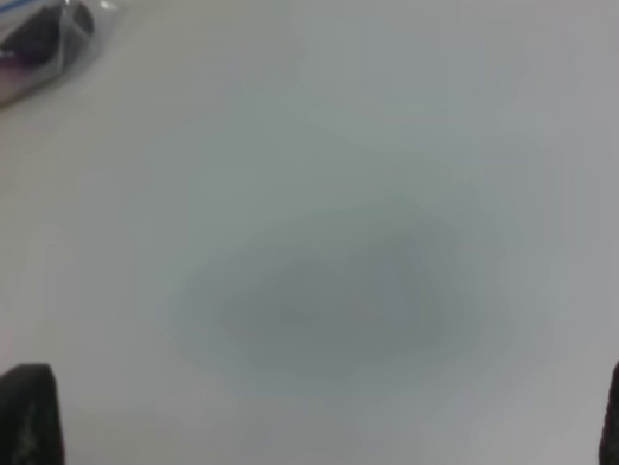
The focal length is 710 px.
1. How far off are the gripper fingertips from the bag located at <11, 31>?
Close to 17.4 in.
